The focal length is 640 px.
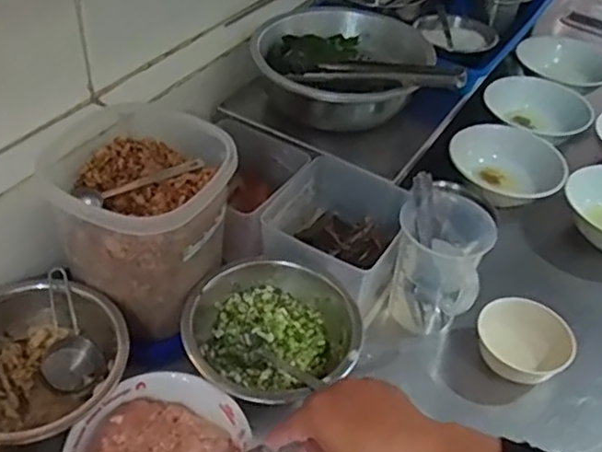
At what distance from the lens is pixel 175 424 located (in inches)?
22.09

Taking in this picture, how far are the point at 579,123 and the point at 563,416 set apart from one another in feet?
1.584

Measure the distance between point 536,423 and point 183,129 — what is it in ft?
1.500

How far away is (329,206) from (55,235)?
32.9 centimetres

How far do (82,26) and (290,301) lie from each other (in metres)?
0.356

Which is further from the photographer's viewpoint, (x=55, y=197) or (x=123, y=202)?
(x=123, y=202)

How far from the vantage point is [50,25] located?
1.987 ft

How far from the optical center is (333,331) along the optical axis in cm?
65.3

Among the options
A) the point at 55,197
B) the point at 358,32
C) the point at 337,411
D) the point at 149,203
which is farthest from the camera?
the point at 358,32

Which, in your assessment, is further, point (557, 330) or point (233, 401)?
point (557, 330)

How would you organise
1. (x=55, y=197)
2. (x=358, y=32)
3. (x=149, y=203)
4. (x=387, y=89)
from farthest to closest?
1. (x=358, y=32)
2. (x=387, y=89)
3. (x=149, y=203)
4. (x=55, y=197)

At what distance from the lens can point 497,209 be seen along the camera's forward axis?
0.790 m

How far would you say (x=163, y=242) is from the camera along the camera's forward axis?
22.24 inches

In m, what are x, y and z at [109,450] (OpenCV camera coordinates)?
(-0.159, 0.186, 0.528)

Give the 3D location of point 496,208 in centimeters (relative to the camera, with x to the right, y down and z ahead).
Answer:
(23.7, -2.1, 79.3)

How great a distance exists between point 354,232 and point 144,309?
269mm

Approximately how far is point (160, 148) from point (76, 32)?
0.144 meters

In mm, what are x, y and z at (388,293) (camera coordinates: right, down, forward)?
(97, 74, 719)

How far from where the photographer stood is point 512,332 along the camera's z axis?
0.667 metres

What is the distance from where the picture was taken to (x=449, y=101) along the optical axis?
2.800ft

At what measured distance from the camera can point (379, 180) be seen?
2.402ft

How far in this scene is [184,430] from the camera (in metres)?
0.556

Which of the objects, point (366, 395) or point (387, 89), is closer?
point (366, 395)
